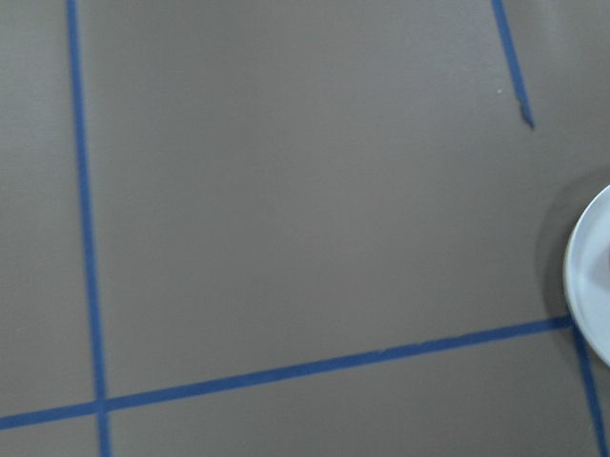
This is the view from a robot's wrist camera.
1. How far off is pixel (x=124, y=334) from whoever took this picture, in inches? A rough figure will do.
About 15 inches
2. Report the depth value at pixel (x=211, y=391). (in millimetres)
About 371 millimetres
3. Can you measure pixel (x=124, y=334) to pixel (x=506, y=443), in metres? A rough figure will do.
About 0.33 metres
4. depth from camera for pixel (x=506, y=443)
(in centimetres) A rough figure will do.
About 36 centimetres
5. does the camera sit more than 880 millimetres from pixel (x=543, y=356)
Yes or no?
No
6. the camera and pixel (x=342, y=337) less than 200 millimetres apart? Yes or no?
No
